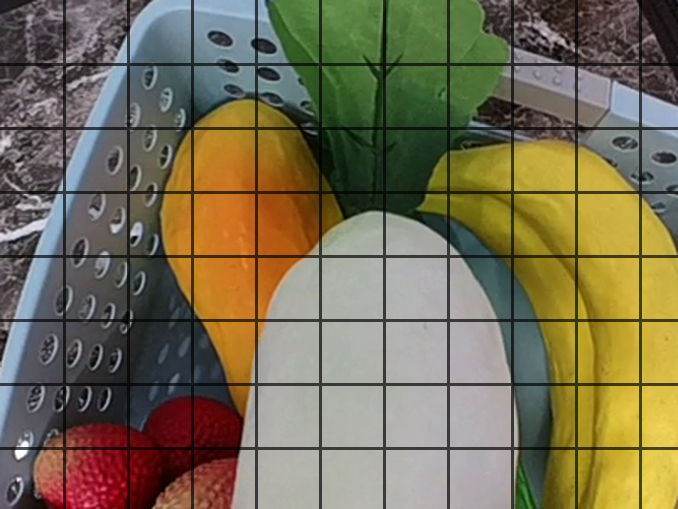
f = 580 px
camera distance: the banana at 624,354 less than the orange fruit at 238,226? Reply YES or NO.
YES.
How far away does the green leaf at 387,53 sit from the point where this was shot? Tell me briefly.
I'd estimate 148 mm.
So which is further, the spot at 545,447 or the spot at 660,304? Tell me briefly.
The spot at 545,447 sits farther back.
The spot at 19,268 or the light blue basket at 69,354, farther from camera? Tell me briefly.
The spot at 19,268, it's more distant.
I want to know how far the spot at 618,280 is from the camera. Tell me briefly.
That's 154 mm.
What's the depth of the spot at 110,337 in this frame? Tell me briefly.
Around 187 mm.
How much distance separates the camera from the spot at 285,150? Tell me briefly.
Looks like 185 mm.
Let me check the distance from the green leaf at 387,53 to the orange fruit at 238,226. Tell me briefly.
Roughly 68 mm in a straight line.
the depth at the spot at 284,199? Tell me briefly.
That's 178 mm.
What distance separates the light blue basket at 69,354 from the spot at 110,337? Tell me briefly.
It comes to 23 mm.
